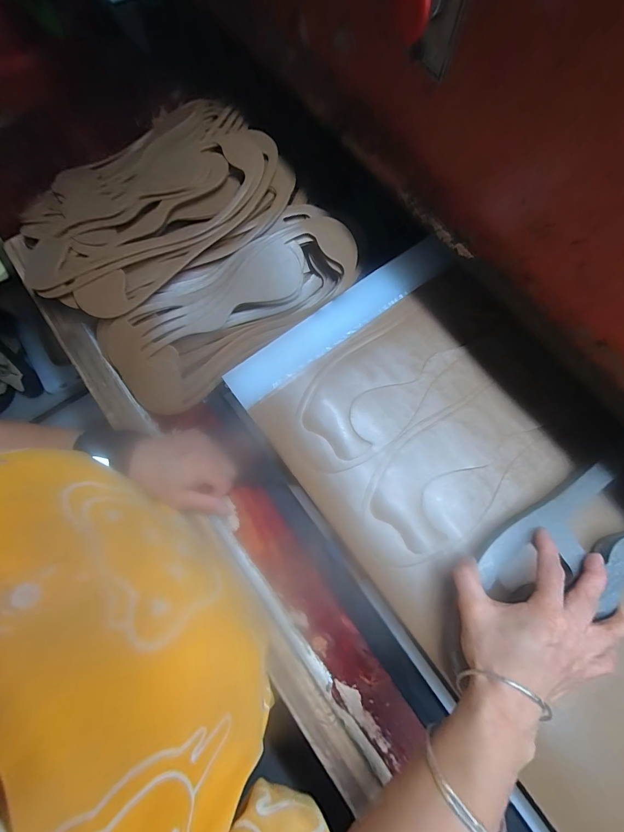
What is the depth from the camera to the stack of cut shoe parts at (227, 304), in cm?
39.0
